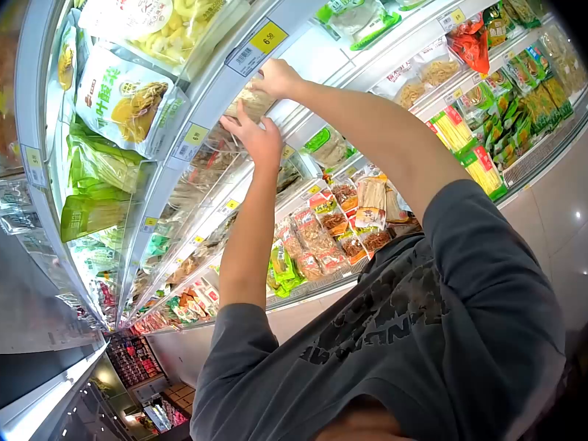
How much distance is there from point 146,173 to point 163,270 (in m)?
0.907

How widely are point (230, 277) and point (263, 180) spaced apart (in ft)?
0.614

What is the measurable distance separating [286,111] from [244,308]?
0.416 m

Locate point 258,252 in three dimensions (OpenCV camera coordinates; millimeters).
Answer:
(-60, 56, 382)

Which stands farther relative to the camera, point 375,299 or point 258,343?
point 375,299

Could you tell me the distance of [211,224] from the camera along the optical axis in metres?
0.738

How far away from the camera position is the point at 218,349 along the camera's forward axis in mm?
256

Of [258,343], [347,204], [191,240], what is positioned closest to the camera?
[258,343]

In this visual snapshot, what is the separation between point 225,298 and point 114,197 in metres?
0.307

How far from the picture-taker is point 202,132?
0.302m

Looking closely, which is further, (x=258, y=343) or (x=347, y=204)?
(x=347, y=204)

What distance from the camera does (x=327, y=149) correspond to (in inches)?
28.50

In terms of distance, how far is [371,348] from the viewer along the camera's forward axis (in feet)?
0.617

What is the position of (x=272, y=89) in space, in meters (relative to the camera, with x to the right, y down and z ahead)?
(-0.034, -0.234, 0.352)

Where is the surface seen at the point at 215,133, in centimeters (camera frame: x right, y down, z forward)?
(-17.3, -19.7, 45.9)

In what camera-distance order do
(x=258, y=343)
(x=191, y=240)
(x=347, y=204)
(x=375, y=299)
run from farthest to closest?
(x=347, y=204), (x=191, y=240), (x=375, y=299), (x=258, y=343)

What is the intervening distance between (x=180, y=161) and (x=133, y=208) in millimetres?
216

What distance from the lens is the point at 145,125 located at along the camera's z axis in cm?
25.6

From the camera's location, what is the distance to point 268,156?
1.390 feet

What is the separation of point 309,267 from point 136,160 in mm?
958

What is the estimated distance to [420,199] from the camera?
0.197 metres

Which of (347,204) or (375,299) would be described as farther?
(347,204)

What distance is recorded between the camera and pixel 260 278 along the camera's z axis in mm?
381
